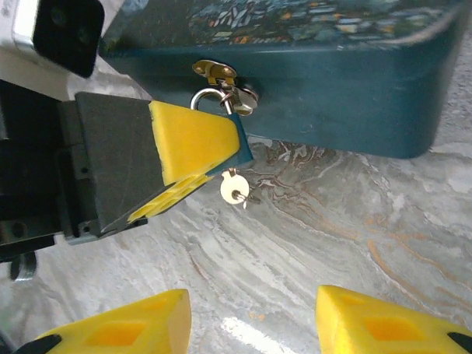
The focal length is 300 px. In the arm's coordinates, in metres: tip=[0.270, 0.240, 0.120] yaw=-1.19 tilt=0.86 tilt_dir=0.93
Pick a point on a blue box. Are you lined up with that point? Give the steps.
Blue box: at (350, 86)
Going straight down, the gripper lands at: (342, 283)
Gap right in the image ≈ 0.031 m
Gap up in the image ≈ 0.075 m
Image right, in the arm's axes = (cos(yaw), sin(yaw)) = (cos(-1.19), sin(-1.19)) = (0.372, -0.928)
Image up, in the arm's axes = (-sin(yaw), cos(yaw)) = (0.928, 0.372)
Move = gap right × image right + gap up × image up = 0.031 × (0.372, -0.928) + 0.075 × (0.928, 0.372) = (0.081, -0.001) m
New position = tip + move = (0.270, 0.240) + (0.081, -0.001) = (0.351, 0.239) m
Length of the move = √(0.081² + (-0.001)²) = 0.081 m
Lined up (within 0.02 m)? 0.081 ≥ 0.02, so no
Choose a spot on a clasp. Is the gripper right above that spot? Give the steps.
Clasp: at (214, 71)
Going straight down, the gripper lands at: (342, 283)
Gap right in the image ≈ -0.027 m
Gap up in the image ≈ 0.097 m
Image right, in the arm's axes = (cos(yaw), sin(yaw)) = (cos(-1.19), sin(-1.19)) = (0.372, -0.928)
Image up, in the arm's axes = (-sin(yaw), cos(yaw)) = (0.928, 0.372)
Move = gap right × image right + gap up × image up = -0.027 × (0.372, -0.928) + 0.097 × (0.928, 0.372) = (0.080, 0.061) m
New position = tip + move = (0.270, 0.240) + (0.080, 0.061) = (0.350, 0.301) m
Length of the move = √(0.080² + 0.061²) = 0.101 m
Lined up (within 0.02 m)? 0.101 ≥ 0.02, so no
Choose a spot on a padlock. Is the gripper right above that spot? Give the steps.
Padlock: at (242, 146)
Going straight down, the gripper lands at: (342, 283)
Gap right in the image ≈ -0.022 m
Gap up in the image ≈ 0.065 m
Image right, in the arm's axes = (cos(yaw), sin(yaw)) = (cos(-1.19), sin(-1.19)) = (0.372, -0.928)
Image up, in the arm's axes = (-sin(yaw), cos(yaw)) = (0.928, 0.372)
Move = gap right × image right + gap up × image up = -0.022 × (0.372, -0.928) + 0.065 × (0.928, 0.372) = (0.052, 0.045) m
New position = tip + move = (0.270, 0.240) + (0.052, 0.045) = (0.322, 0.285) m
Length of the move = √(0.052² + 0.045²) = 0.069 m
Lined up (within 0.02 m)? 0.069 ≥ 0.02, so no
